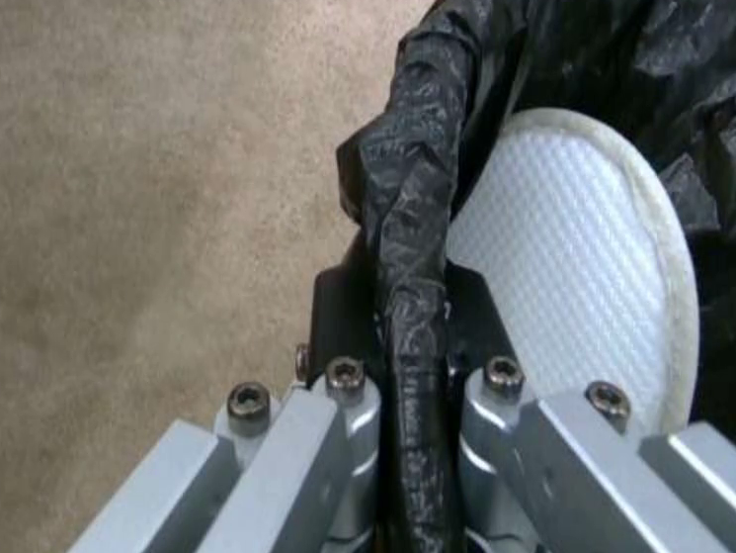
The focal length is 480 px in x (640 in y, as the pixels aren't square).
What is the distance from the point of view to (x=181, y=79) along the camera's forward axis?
1.734 feet

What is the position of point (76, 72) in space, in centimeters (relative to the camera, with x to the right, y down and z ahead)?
(-30.7, -16.1, 48.9)

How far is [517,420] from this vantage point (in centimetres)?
9.2

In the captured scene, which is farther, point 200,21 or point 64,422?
point 200,21

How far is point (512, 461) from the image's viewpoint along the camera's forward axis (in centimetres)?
9.2

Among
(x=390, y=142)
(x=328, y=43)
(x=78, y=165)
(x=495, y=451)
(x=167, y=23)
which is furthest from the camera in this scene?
(x=328, y=43)

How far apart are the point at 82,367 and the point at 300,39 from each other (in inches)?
14.93

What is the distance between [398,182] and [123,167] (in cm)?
44.1

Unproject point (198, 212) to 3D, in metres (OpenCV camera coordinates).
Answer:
(-0.177, -0.050, 0.493)

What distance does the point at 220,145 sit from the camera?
0.52 metres

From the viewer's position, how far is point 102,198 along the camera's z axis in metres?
0.46

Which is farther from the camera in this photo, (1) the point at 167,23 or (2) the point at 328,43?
(2) the point at 328,43

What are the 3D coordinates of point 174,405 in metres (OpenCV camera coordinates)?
(-0.177, 0.088, 0.433)

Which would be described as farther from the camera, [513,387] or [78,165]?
[78,165]

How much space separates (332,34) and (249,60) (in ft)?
0.39

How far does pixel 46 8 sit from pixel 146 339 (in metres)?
0.30

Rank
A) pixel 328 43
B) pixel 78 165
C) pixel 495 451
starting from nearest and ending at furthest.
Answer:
pixel 495 451
pixel 78 165
pixel 328 43

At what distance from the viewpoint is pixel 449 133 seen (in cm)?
13.4

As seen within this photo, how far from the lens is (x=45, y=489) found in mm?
382

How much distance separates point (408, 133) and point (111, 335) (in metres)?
0.39

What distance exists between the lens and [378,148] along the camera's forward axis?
5.04 inches

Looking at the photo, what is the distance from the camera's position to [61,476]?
0.39 m

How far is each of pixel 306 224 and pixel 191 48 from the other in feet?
0.67
